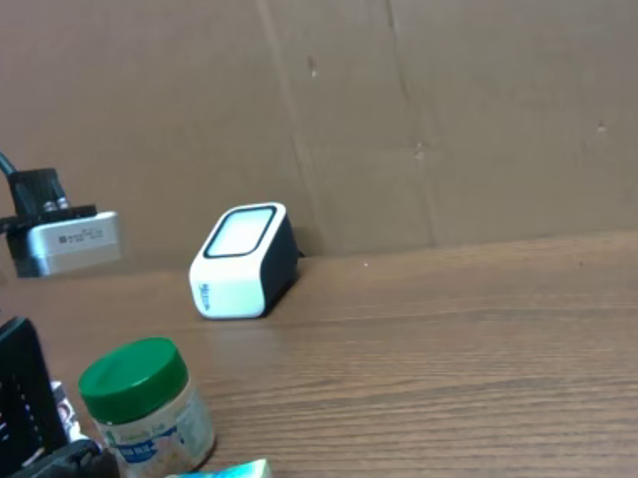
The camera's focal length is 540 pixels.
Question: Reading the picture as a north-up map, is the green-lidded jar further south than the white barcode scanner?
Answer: yes

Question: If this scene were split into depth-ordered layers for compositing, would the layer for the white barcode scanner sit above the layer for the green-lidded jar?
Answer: no

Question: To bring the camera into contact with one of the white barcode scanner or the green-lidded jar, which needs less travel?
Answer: the green-lidded jar

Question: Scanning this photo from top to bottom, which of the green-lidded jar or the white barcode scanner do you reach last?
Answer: the green-lidded jar

